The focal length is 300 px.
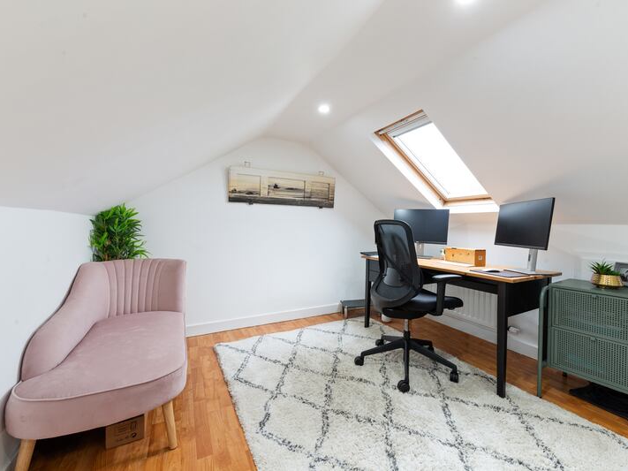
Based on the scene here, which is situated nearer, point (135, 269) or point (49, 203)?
point (49, 203)

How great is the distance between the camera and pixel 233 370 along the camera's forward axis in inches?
89.3

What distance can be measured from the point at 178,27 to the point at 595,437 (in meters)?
2.54

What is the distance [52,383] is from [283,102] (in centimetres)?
206

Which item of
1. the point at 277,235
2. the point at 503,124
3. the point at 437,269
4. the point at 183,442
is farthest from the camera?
the point at 277,235

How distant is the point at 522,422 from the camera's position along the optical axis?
1663mm

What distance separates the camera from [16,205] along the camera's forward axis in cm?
139

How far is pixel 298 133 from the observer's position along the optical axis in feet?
10.7

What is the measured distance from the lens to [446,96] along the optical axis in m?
1.98

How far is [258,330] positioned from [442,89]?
271 centimetres

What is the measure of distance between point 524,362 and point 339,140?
2665 mm

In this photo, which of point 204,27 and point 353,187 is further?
point 353,187

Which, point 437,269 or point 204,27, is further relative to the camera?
point 437,269

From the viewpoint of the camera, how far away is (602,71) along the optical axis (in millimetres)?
1374

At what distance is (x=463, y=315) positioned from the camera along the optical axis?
3106 mm

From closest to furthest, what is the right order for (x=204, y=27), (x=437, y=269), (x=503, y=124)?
1. (x=204, y=27)
2. (x=503, y=124)
3. (x=437, y=269)

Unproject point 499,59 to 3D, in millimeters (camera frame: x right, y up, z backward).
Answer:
(1010, 956, -1587)

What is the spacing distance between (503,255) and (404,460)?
83.6 inches

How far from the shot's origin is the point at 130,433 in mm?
1531

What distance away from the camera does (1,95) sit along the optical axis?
62 cm

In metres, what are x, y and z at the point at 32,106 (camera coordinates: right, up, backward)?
(-0.64, 0.29, -0.70)

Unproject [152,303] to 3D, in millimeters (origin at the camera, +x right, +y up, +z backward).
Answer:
(-1254, -528, -2361)

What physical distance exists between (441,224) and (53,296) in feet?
10.2
